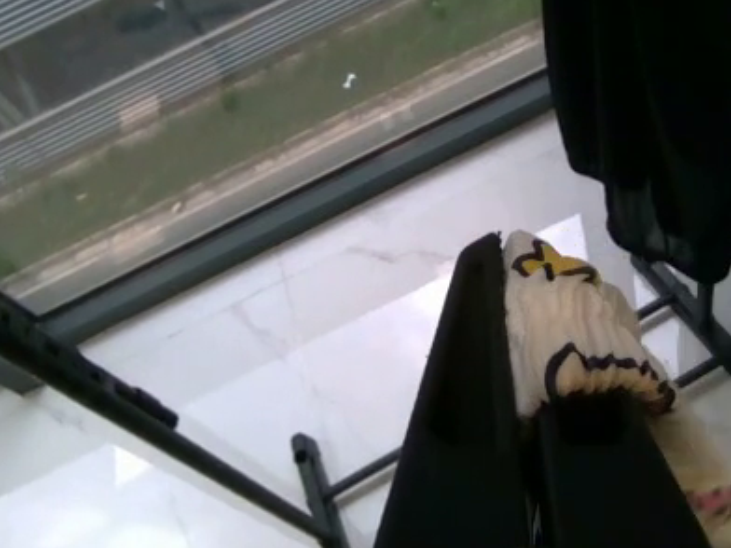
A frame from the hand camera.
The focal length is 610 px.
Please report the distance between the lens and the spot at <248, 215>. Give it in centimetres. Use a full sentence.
From where the picture was taken, the spot at <248, 215> is about 143.3 cm away.

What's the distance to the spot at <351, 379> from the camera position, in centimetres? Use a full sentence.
The range from the camera to the spot at <351, 379> is 116.3 cm.

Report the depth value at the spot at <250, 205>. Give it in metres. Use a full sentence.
Seen from the camera, the spot at <250, 205> lies at a depth of 1.407 m.

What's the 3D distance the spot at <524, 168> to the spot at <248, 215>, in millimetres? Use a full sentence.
The real-world distance between the spot at <524, 168> and the spot at <248, 215> is approximately 631 mm.

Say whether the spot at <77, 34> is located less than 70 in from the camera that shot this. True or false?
true

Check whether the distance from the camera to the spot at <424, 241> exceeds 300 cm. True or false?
false

